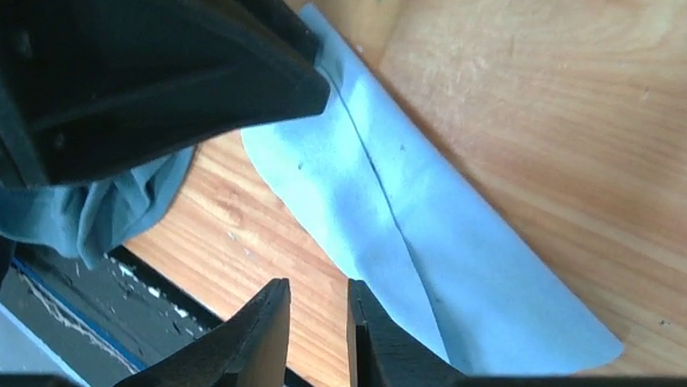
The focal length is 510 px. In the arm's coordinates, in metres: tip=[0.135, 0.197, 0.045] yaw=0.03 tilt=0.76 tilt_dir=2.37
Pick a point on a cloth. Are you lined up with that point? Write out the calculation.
Cloth: at (377, 197)
Spot straight below the gripper: (369, 258)
Gap right in the picture ~ 0.003 m
Gap up in the picture ~ 0.023 m
Picture right, in the arm's axes = (cos(yaw), sin(yaw)) = (cos(0.03), sin(0.03)) = (1.000, 0.030)
Picture up, in the arm's axes = (-sin(yaw), cos(yaw)) = (-0.030, 1.000)
Move = gap right * picture right + gap up * picture up = 0.003 * (1.000, 0.030) + 0.023 * (-0.030, 1.000) = (0.002, 0.023) m
New position = tip + move = (0.135, 0.197) + (0.002, 0.023) = (0.137, 0.220) m
Distance to move = sqrt(0.002**2 + 0.023**2) = 0.023 m
Lined up (within 0.02 m)? 0.023 >= 0.02, so no
